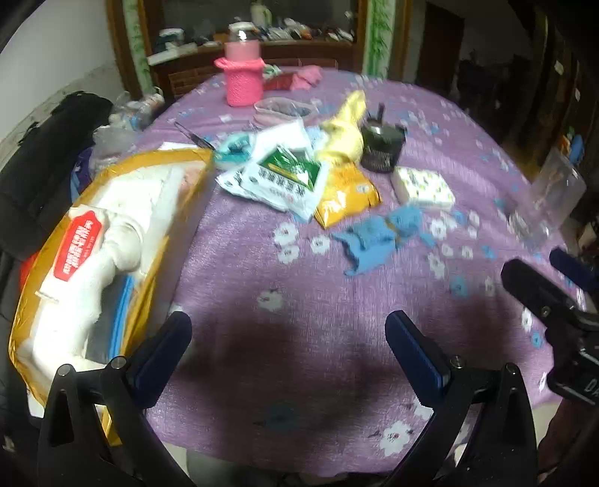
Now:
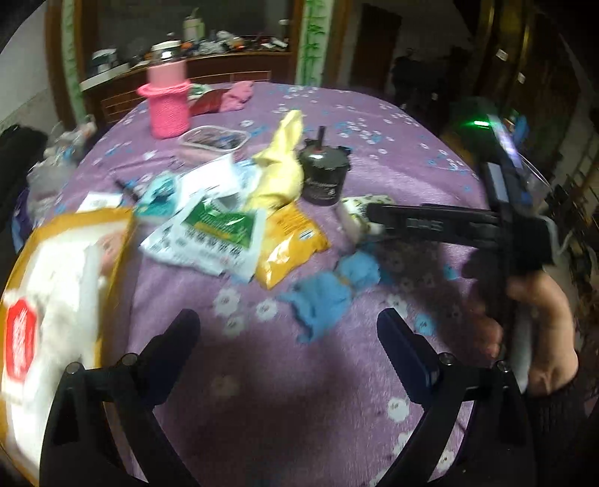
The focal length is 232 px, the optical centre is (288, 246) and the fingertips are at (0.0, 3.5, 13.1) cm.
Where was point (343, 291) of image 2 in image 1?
[390, 233]
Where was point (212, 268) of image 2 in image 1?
[278, 203]
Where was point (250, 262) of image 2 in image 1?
[312, 202]
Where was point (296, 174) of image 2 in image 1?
[357, 140]
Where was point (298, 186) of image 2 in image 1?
[359, 150]
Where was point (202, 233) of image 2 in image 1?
[273, 173]
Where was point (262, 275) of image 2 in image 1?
[321, 214]
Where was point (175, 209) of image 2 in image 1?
[249, 156]
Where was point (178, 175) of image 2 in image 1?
[253, 133]
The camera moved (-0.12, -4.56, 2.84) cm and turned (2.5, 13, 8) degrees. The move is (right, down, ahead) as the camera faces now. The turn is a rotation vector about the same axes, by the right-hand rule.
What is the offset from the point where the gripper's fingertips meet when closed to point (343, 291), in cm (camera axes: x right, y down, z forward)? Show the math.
Match in image 1: (390, 233)
Lens distortion: small
Without the rotation = (390, 233) rotated by (-2.5, -13, -8) degrees = (330, 234)
Shift in y = 234 - 291 = -57 px
Pixels from centre = 234 - 246 = -12 px
Depth = (focal length * move down - pixels from centre * move ahead) / shift = (232 * (-4.56) - (-12) * 2.84) / (-57) = (-1057.92 - (-34.08)) / (-57) = -1023.84 / (-57) = 18.0 cm
Right of the camera: about 4.5 cm
Down from the camera: about 3.7 cm
From the fingertips = (right, down, depth) - fingertips = (4.5, 3.7, 18.0) - (0.0, 3.5, 13.1) = (4.5, 0.2, 4.9) cm
Is that point where the fingertips would close? no
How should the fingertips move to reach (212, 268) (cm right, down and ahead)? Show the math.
Match in image 1: (278, 203)
Lens distortion: small
Without the rotation = (278, 203) rotated by (-2.5, -13, -8) degrees = (219, 218)
Shift in y = 218 - 268 = -50 px
Pixels from centre = 218 - 246 = -28 px
Depth = (focal length * move down - pixels from centre * move ahead) / shift = (232 * (-4.56) - (-28) * 2.84) / (-50) = (-1057.92 - (-79.52)) / (-50) = -978.4 / (-50) = 19.6 cm
Right of the camera: about -6.7 cm
Down from the camera: about 1.9 cm
From the fingertips = (right, down, depth) - fingertips = (-6.7, 1.9, 19.6) - (0.0, 3.5, 13.1) = (-6.7, -1.6, 6.5) cm
Is that point where the fingertips would close? no
